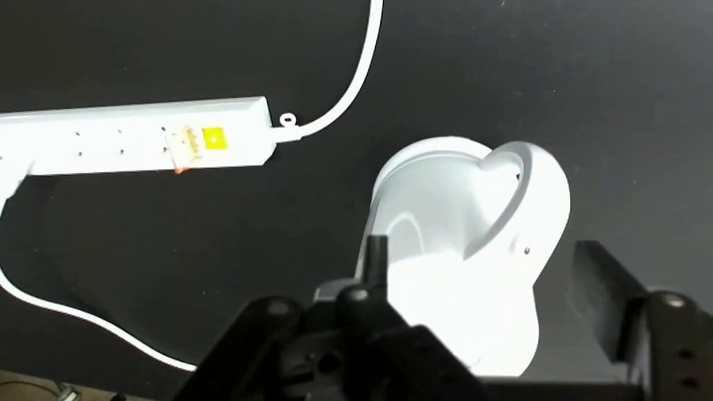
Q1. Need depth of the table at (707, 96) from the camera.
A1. Around 15.2 in.

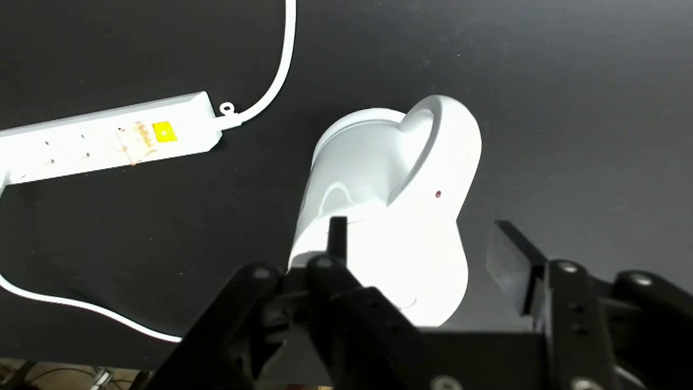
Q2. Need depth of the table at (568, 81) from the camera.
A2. Around 14.5 in.

